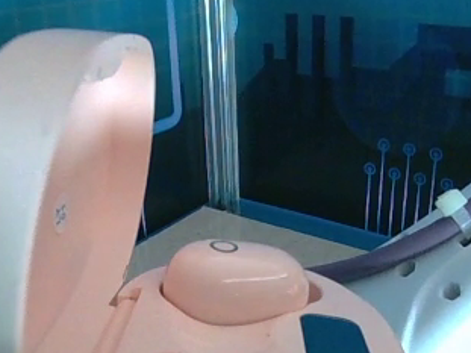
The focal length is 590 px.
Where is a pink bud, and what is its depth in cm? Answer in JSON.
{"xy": [232, 279], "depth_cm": 7.8}
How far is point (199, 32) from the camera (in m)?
0.892
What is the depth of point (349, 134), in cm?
84.1
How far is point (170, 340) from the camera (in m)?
0.069
